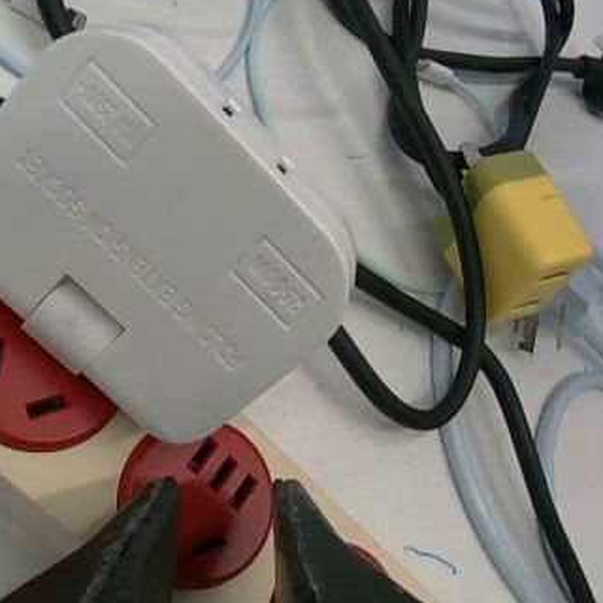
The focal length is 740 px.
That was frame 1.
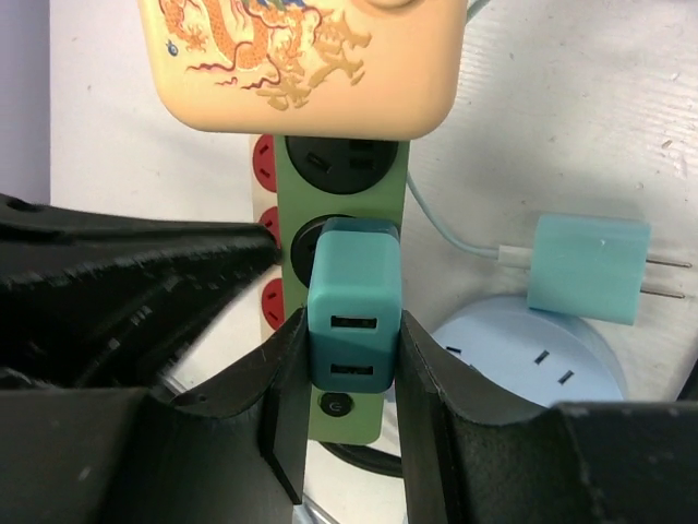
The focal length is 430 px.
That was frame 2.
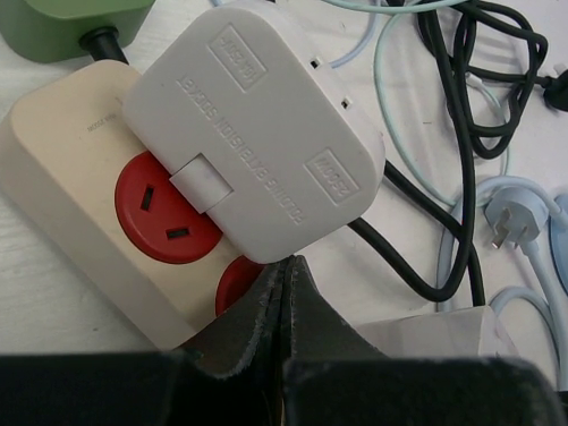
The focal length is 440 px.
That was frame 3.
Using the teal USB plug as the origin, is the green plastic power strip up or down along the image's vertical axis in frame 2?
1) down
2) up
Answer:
2) up
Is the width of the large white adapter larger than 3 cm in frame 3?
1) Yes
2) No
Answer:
1) Yes
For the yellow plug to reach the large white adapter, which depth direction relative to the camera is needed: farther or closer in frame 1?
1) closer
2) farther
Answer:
1) closer
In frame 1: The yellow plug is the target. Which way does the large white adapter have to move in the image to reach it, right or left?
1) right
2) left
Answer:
1) right
